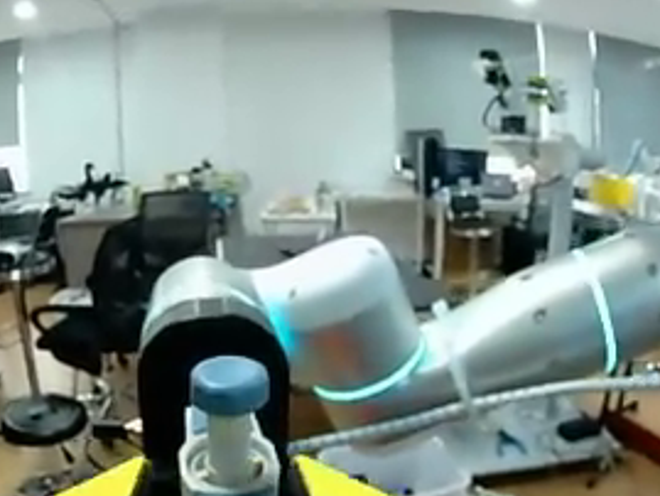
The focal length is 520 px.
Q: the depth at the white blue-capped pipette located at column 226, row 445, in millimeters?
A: That's 113mm.
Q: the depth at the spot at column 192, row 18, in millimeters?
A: That's 4455mm.
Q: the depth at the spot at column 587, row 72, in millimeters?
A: That's 5057mm.
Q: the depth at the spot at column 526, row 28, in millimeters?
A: That's 4908mm.
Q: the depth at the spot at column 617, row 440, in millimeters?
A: That's 2024mm.
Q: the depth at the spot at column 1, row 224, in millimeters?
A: That's 4269mm.
